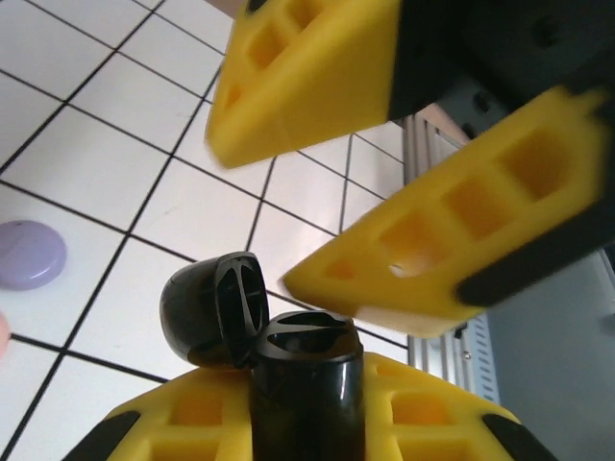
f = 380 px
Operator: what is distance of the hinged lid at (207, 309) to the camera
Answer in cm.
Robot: 6.4 cm
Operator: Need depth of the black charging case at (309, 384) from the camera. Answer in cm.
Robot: 6.0 cm
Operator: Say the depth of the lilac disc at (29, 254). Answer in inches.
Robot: 9.8 in
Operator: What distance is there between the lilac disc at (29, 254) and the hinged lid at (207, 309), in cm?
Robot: 24.9 cm
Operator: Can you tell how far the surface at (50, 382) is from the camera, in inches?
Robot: 9.3 in
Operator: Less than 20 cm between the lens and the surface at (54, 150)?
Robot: No
